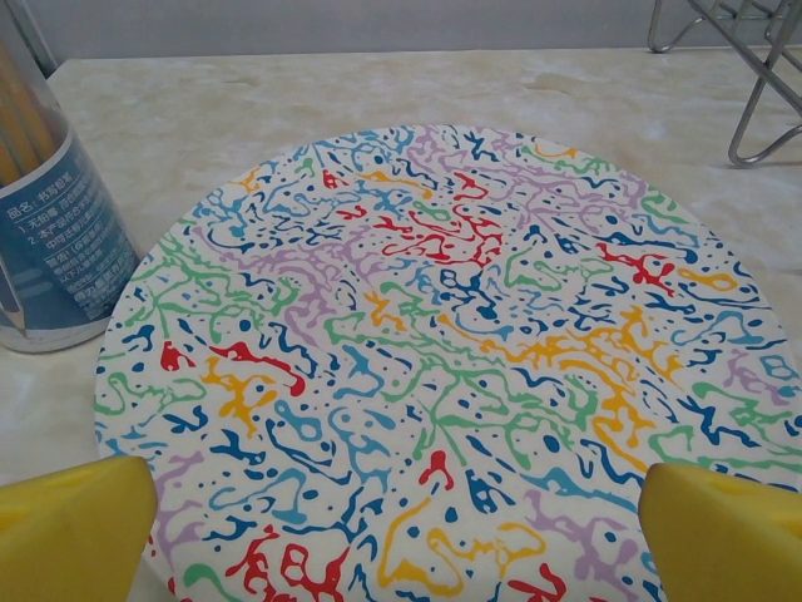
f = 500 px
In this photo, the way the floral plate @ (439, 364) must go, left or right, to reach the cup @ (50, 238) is left.
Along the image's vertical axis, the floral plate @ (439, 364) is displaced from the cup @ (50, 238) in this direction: down.
